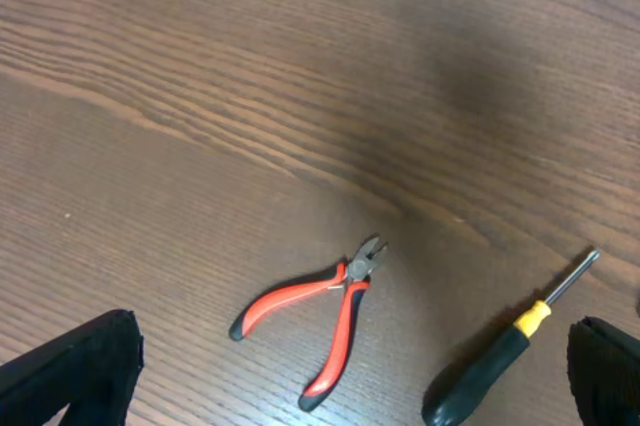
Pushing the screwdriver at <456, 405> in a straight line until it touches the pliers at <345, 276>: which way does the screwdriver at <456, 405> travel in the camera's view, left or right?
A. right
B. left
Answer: B
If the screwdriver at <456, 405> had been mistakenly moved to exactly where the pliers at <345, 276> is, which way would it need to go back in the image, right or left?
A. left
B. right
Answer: B
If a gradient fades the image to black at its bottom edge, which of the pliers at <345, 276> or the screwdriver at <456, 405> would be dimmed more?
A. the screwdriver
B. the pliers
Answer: A
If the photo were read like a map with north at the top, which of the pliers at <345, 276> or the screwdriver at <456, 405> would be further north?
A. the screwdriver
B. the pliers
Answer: B
